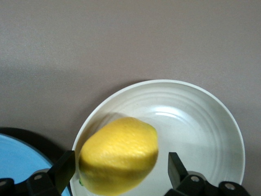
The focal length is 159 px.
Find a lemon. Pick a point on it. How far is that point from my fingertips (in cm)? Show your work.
Where the fingertips would meet: at (121, 159), depth ≈ 16.4 cm
Lemon: at (118, 154), depth ≈ 12.3 cm
Ahead = object depth - fingertip depth = 12.3 - 16.4 = -4.1 cm
Right of the fingertips ≈ 0.0 cm
Down from the fingertips ≈ -1.9 cm
Straight-line distance = sqrt(ahead^2 + right^2 + down^2) = sqrt((-4.1)^2 + 0.0^2 + (-1.9)^2) = 4.5 cm
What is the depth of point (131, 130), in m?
0.130
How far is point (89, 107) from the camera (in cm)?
18.3
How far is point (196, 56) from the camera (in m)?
0.188
